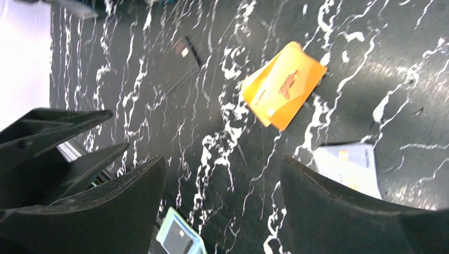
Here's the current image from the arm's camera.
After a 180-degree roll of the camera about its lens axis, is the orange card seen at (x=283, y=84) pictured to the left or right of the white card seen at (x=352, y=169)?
right
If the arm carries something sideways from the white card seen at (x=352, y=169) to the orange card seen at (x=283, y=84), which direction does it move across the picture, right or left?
left
